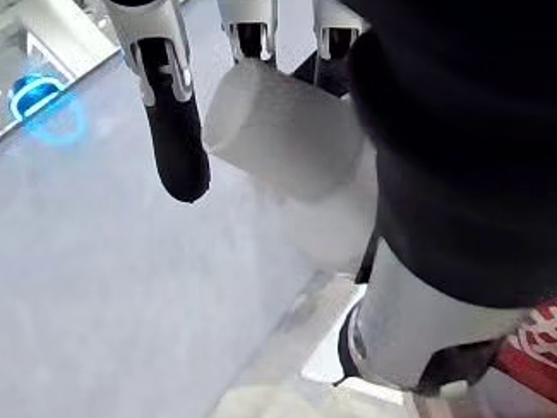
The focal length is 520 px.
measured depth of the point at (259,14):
14.4 centimeters.
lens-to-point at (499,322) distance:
10.2 centimeters.
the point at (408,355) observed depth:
12.2 centimeters.
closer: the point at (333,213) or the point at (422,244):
The point at (422,244).
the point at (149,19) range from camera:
11.3 centimeters.
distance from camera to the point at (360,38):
7.0 centimeters.
